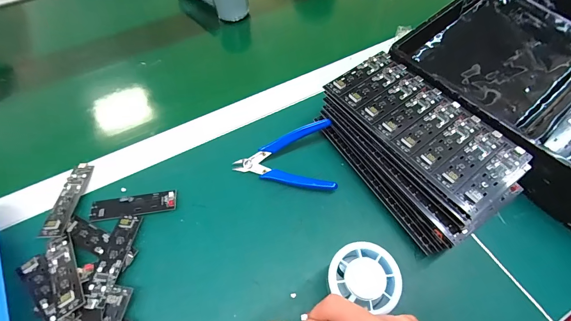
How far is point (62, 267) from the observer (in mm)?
288

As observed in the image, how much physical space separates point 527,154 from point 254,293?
0.984 feet

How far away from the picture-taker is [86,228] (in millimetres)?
318

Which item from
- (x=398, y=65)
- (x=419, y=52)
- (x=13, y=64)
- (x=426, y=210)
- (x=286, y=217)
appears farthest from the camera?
(x=13, y=64)

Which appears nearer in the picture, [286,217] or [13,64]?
[286,217]

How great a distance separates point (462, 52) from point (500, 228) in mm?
245

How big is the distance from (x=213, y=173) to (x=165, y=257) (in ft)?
0.343

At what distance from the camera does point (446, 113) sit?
0.327 m

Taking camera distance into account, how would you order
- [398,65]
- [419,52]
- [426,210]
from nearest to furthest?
[426,210] < [398,65] < [419,52]

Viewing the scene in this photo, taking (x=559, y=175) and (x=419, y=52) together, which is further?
(x=419, y=52)

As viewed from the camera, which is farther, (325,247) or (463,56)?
(463,56)

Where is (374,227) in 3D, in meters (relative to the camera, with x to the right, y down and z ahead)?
(0.097, 0.073, 0.330)

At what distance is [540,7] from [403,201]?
1.305ft

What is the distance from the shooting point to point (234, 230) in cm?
32.5

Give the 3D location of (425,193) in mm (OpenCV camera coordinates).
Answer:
(136, 32, 294)

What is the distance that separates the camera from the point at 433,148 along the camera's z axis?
0.992 ft

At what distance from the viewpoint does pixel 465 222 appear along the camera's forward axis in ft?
0.891

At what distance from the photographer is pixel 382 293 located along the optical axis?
238 millimetres

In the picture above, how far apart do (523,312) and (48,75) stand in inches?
55.53

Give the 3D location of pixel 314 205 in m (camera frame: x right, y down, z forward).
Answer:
(0.033, 0.050, 0.339)

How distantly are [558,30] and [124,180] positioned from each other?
624 mm

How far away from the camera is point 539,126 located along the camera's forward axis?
13.66 inches

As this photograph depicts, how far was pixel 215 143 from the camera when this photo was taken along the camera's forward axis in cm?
38.9
